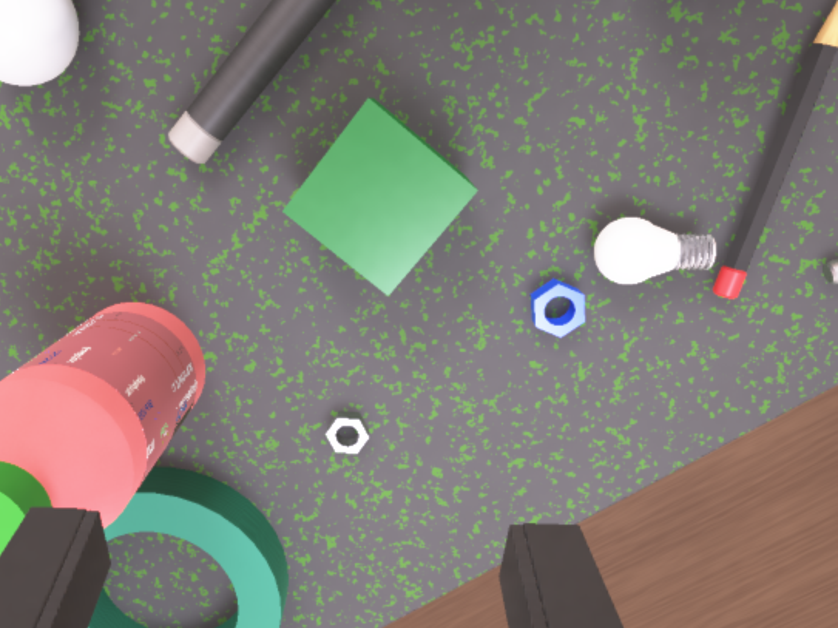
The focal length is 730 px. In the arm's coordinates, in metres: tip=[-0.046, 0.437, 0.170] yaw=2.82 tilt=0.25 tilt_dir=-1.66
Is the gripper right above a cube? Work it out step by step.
Cube: pixel (380, 196)
Going straight down, the gripper lands at: (363, 275)
Error right in the image ≈ 0.006 m
Error up in the image ≈ 0.038 m
Image right, in the arm's axes = (cos(yaw), sin(yaw)) = (cos(2.82), sin(2.82)) = (-0.949, 0.316)
Image up, in the arm's axes = (-sin(yaw), cos(yaw)) = (-0.316, -0.949)
Move = error right × image right + error up × image up = 0.006 × (-0.949, 0.316) + 0.038 × (-0.316, -0.949) = (-0.018, -0.034) m
Goal = tip + move = (-0.046, 0.437) + (-0.018, -0.034) = (-0.064, 0.403) m
Length of the move = √((-0.018)² + (-0.034)²) = 0.038 m
Lined up (within 0.02 m)? 0.038 ≥ 0.02, so no
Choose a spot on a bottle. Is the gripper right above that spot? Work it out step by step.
Bottle: pixel (68, 431)
Going straight down, the gripper lands at: (363, 275)
Error right in the image ≈ -0.083 m
Error up in the image ≈ -0.029 m
Image right, in the arm's axes = (cos(yaw), sin(yaw)) = (cos(2.82), sin(2.82)) = (-0.949, 0.316)
Image up, in the arm's axes = (-sin(yaw), cos(yaw)) = (-0.316, -0.949)
Move = error right × image right + error up × image up = -0.083 × (-0.949, 0.316) + (-0.029) × (-0.316, -0.949) = (0.088, 0.001) m
Goal = tip + move = (-0.046, 0.437) + (0.088, 0.001) = (0.042, 0.438) m
Length of the move = √(0.088² + 0.001²) = 0.088 m
Lined up (within 0.02 m)? 0.088 ≥ 0.02, so no
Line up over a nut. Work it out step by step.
Nut: pixel (343, 442)
Going straight down, the gripper lands at: (363, 275)
Error right in the image ≈ -0.005 m
Error up in the image ≈ -0.076 m
Image right, in the arm's axes = (cos(yaw), sin(yaw)) = (cos(2.82), sin(2.82)) = (-0.949, 0.316)
Image up, in the arm's axes = (-sin(yaw), cos(yaw)) = (-0.316, -0.949)
Move = error right × image right + error up × image up = -0.005 × (-0.949, 0.316) + (-0.076) × (-0.316, -0.949) = (0.029, 0.071) m
Goal = tip + move = (-0.046, 0.437) + (0.029, 0.071) = (-0.017, 0.508) m
Length of the move = √(0.029² + 0.071²) = 0.077 m
Already lined up (within 0.02 m)? 0.077 ≥ 0.02, so no
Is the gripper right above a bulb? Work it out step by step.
Bulb: pixel (648, 250)
Going straight down, the gripper lands at: (363, 275)
Error right in the image ≈ 0.105 m
Error up in the image ≈ 0.020 m
Image right, in the arm's axes = (cos(yaw), sin(yaw)) = (cos(2.82), sin(2.82)) = (-0.949, 0.316)
Image up, in the arm's axes = (-sin(yaw), cos(yaw)) = (-0.316, -0.949)
Move = error right × image right + error up × image up = 0.105 × (-0.949, 0.316) + 0.020 × (-0.316, -0.949) = (-0.106, 0.014) m
Goal = tip + move = (-0.046, 0.437) + (-0.106, 0.014) = (-0.152, 0.451) m
Length of the move = √((-0.106)² + 0.014²) = 0.107 m
Lined up (within 0.02 m)? 0.107 ≥ 0.02, so no
